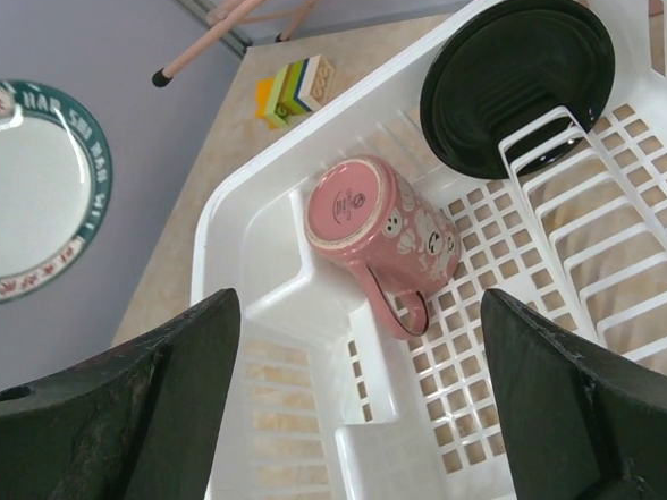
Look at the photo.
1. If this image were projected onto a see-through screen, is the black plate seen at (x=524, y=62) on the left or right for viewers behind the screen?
left
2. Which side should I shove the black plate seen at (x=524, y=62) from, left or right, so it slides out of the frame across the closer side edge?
left
